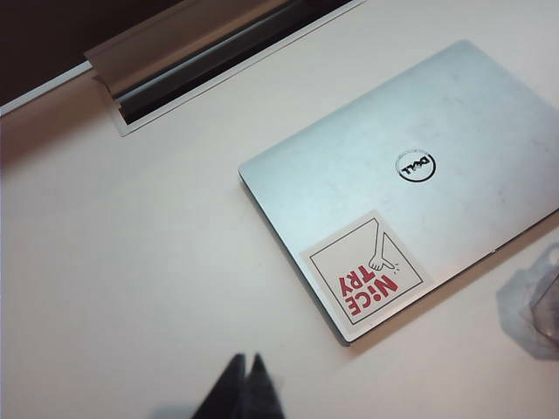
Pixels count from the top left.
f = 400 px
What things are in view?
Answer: A closed silver laptop with a sticker lies on a white table, with a translucent object at the right edge, a dark gripper tip at the bottom and a dark recess at the top.
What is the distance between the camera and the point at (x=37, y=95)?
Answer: approx. 58.8 cm
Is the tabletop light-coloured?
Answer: Yes, it's whitish.
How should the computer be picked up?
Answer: Hold it firmly by its edges, keep it level and avoid pressing hard on the lid.
